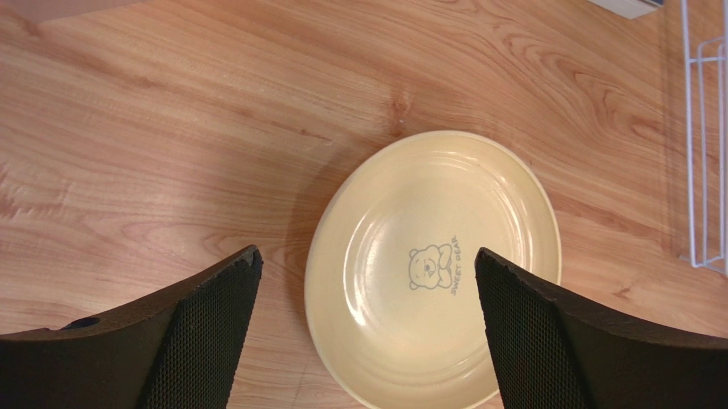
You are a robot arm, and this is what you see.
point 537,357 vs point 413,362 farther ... point 413,362
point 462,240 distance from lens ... 11 inches
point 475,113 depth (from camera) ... 11 inches
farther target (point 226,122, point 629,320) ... point 226,122
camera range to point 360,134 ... 10 inches
